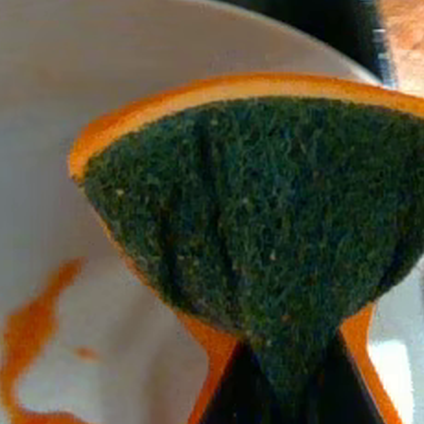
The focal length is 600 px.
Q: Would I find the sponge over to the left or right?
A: Right
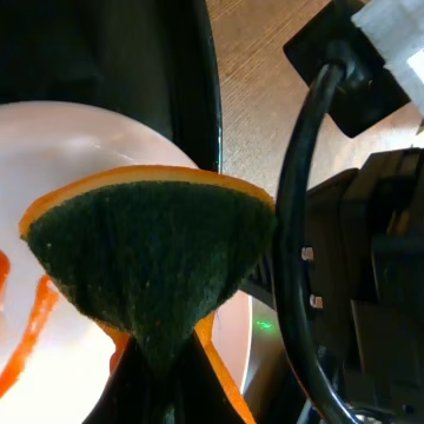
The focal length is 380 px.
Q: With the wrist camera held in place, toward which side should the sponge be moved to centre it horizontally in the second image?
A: Right
